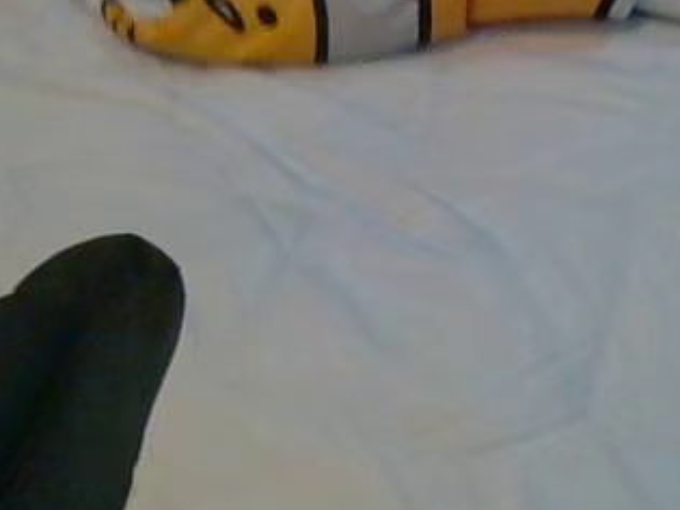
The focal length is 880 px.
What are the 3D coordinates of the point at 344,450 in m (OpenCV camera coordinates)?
(0.002, 0.060, 0.274)

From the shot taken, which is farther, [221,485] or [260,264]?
[260,264]

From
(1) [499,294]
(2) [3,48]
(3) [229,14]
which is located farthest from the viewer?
(2) [3,48]

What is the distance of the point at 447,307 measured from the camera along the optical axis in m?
0.30

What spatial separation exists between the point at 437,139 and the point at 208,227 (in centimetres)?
10.0

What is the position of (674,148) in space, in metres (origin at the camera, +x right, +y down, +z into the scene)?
(0.129, -0.041, 0.332)

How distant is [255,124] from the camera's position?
1.286 feet

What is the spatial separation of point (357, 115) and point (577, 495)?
19.5 cm

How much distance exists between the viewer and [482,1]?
1.277ft

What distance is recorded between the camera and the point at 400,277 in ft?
1.04

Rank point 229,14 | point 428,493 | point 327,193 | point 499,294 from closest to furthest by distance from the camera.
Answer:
point 428,493 → point 499,294 → point 327,193 → point 229,14

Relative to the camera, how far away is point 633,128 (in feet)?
1.13

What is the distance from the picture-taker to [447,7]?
1.276 ft

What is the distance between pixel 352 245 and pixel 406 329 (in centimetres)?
4.6

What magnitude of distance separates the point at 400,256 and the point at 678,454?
0.389ft

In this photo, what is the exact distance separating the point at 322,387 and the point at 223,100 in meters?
0.17

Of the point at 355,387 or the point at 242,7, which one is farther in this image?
the point at 242,7

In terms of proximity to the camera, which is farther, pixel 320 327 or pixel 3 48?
pixel 3 48

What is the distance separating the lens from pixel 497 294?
302mm

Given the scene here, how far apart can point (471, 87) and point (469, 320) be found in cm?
12.7

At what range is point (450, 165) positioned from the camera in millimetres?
350

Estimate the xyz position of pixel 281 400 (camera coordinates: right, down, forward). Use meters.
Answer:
(-0.019, 0.047, 0.290)

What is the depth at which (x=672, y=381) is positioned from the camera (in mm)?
268
